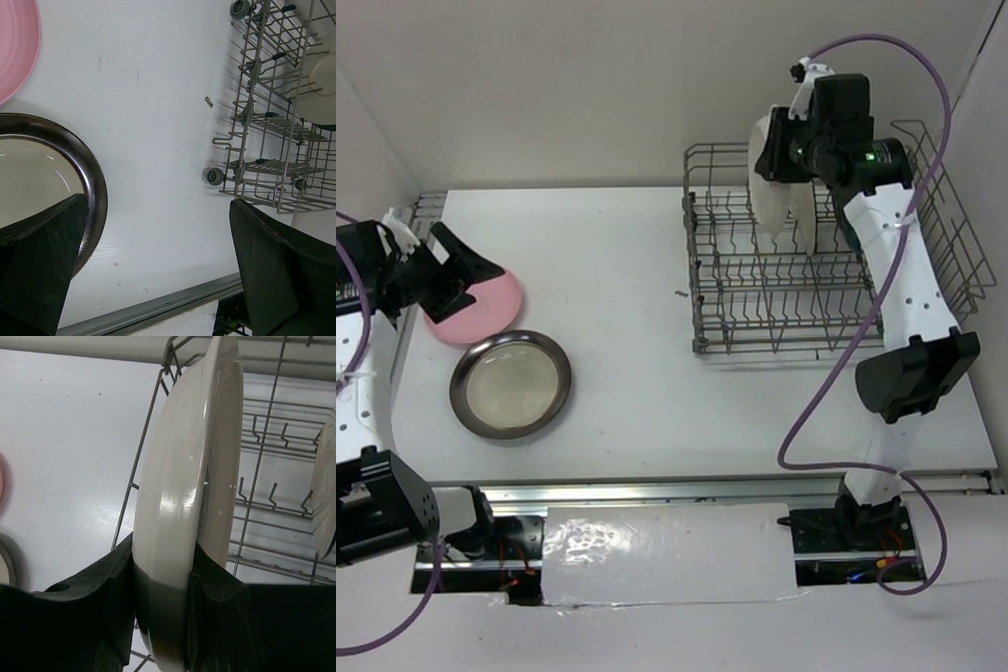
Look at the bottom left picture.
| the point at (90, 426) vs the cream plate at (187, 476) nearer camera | cream plate at (187, 476) |
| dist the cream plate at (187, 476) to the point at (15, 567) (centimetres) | 58.4 |
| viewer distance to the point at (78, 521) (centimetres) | 54.0 |
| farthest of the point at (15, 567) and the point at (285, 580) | point at (15, 567) |
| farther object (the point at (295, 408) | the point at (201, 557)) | point at (295, 408) |
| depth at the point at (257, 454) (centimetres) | 46.5 |
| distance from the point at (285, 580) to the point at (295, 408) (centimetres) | 28.9 |
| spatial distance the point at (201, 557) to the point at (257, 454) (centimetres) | 40.4 |
